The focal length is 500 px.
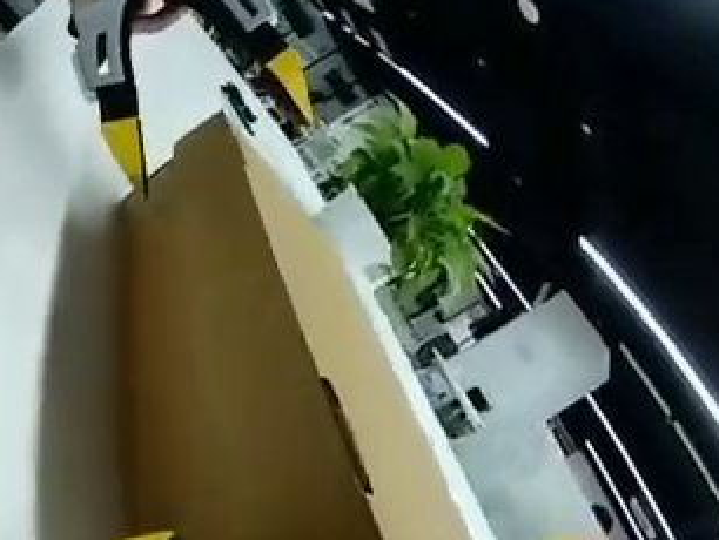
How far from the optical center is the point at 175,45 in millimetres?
849

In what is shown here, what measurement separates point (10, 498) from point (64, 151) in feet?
0.752

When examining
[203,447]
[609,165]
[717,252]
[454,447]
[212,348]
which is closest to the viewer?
[203,447]

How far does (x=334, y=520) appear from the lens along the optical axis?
121 millimetres

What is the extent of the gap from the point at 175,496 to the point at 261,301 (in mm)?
79

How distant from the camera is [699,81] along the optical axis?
6.531 ft

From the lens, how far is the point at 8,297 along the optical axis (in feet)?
0.532

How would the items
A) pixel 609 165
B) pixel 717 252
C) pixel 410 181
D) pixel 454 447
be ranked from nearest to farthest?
pixel 410 181 < pixel 454 447 < pixel 717 252 < pixel 609 165

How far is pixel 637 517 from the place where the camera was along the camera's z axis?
470.6 centimetres

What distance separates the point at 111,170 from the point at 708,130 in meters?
2.830

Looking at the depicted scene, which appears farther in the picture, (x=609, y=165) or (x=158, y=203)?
(x=609, y=165)

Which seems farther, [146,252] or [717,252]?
[717,252]

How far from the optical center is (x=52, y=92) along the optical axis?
29.1 centimetres

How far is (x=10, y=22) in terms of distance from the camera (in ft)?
4.730

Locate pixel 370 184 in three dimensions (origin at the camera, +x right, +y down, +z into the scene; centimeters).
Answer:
(2.0, -15.4, 87.9)

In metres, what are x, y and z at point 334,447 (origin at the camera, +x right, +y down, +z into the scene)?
(-0.007, 0.050, 0.134)

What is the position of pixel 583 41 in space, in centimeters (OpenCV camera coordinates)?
(146.3, -152.8, 275.9)

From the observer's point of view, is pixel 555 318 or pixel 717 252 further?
pixel 555 318

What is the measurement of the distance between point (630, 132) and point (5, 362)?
3.478 m

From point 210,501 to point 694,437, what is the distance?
17.411ft

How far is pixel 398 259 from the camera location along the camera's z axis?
0.869 metres

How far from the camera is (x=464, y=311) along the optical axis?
5472 mm

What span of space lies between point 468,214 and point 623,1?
7.539 feet
